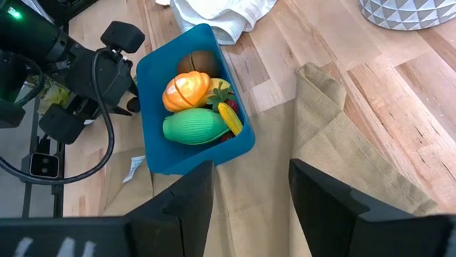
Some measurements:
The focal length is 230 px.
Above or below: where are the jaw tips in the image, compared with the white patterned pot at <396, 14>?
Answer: Below.
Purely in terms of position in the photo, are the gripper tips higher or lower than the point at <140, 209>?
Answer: Higher.
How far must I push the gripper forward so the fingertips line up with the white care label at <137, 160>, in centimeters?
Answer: 22.2 cm.
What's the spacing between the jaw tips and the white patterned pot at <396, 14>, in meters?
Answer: 0.275 m.
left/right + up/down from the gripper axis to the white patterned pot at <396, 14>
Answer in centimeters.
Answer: 17.5 cm right; 8.6 cm up.
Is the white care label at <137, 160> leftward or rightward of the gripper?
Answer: Left.
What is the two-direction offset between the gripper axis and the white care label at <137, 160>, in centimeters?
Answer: 15.9 cm left; 11.6 cm down.
